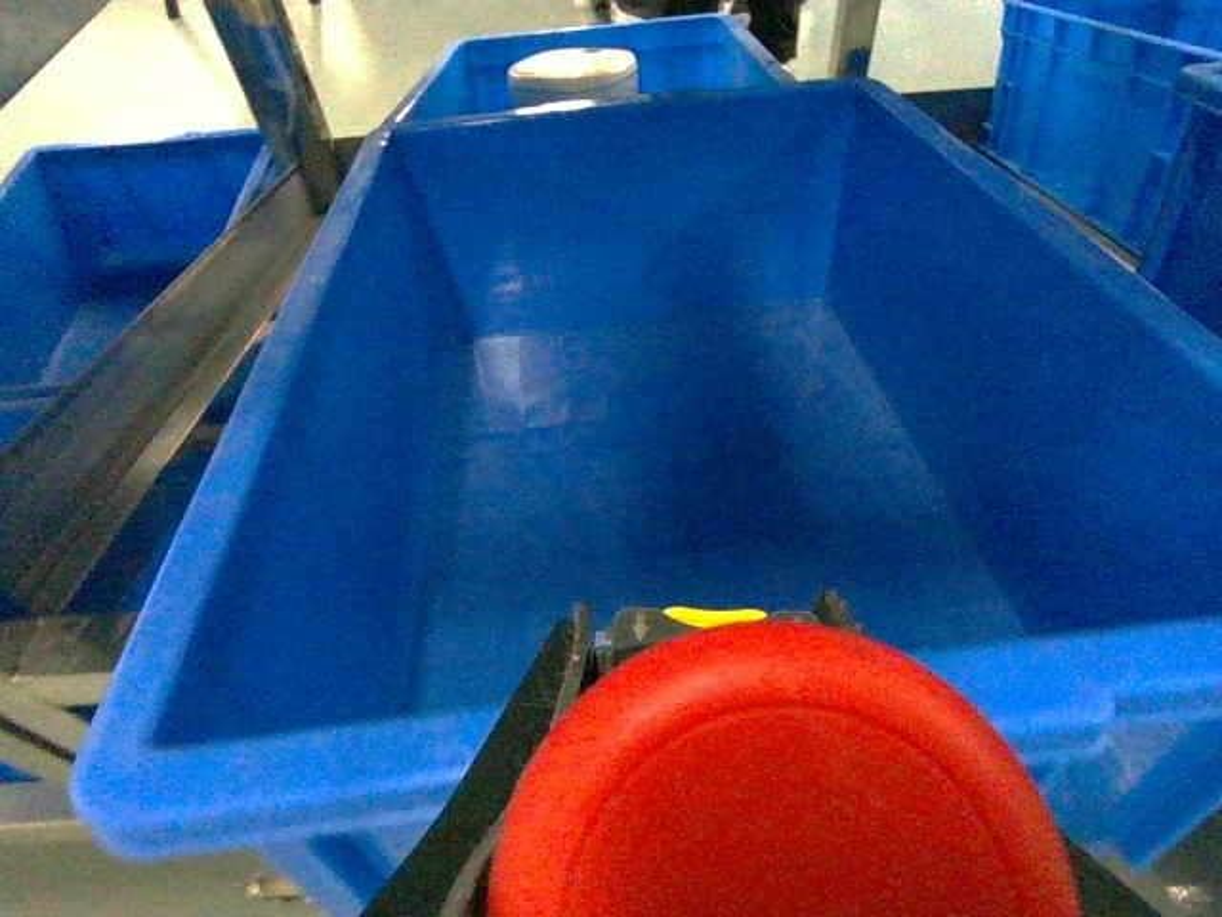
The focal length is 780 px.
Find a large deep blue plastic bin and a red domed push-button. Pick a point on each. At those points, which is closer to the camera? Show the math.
Large deep blue plastic bin: at (249, 572), depth ≈ 23.8 cm
Red domed push-button: at (783, 772), depth ≈ 5.8 cm
Comparison: 5.8 < 23.8
Answer: red domed push-button
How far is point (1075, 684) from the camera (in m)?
0.170
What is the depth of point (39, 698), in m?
0.433
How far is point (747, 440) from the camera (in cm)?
51.7
